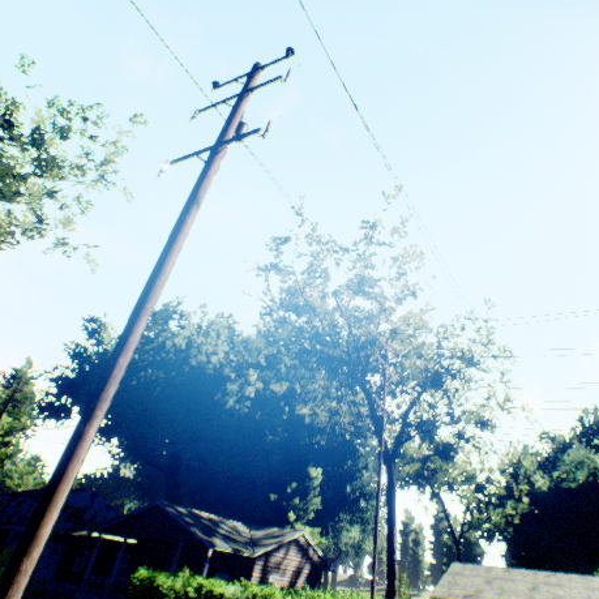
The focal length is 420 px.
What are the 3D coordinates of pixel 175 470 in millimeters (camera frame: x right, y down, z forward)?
(-16271, 22928, 60444)

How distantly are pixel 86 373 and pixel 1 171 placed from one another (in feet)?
175

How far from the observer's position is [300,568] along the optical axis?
35.2m

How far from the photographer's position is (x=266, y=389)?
55.4 m

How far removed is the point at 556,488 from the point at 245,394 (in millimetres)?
40306

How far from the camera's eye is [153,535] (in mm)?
30335

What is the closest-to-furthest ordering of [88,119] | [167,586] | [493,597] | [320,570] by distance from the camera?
[167,586], [88,119], [493,597], [320,570]

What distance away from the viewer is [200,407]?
58273 millimetres

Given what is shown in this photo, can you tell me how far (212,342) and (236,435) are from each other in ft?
50.5

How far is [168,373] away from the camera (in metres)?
59.3

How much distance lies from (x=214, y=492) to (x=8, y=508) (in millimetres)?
26207

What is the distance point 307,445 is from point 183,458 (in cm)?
1684

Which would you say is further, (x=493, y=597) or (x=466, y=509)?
(x=466, y=509)

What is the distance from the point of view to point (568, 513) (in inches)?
1903

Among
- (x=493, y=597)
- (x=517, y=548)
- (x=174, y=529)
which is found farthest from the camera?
(x=517, y=548)

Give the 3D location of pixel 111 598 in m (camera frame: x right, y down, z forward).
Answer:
(-12.48, 20.22, 31.46)

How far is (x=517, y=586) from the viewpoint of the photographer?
1015 inches

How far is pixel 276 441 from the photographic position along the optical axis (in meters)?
50.1

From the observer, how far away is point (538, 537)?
160ft

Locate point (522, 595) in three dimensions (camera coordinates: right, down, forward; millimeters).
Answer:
(13304, 17457, 24439)

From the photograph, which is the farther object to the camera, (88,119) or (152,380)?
(152,380)

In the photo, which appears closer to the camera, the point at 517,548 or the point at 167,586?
the point at 167,586

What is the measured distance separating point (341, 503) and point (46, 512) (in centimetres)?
6513
